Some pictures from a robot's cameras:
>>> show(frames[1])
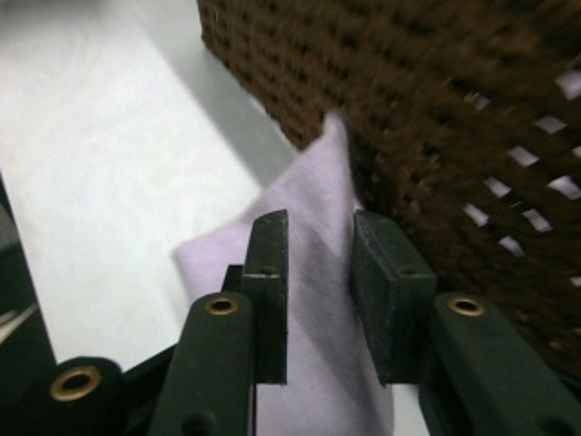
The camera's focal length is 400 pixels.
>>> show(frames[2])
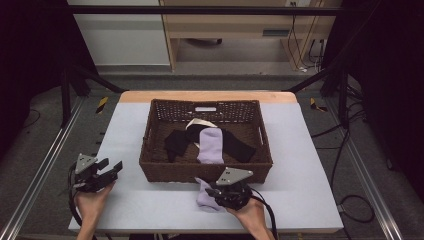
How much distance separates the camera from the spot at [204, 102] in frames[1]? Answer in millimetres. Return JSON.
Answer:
{"estimate_mm": 231}
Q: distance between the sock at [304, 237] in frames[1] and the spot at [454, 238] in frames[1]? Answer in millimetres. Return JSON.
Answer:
{"estimate_mm": 50}
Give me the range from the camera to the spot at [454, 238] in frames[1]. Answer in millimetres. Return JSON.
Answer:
{"estimate_mm": 126}
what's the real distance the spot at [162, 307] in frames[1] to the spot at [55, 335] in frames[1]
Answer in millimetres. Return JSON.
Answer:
{"estimate_mm": 43}
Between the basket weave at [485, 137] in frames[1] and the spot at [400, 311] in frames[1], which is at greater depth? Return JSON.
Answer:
{"estimate": "basket weave at [485, 137] in frames[1]"}
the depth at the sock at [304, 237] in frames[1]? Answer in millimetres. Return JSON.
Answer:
{"estimate_mm": 141}
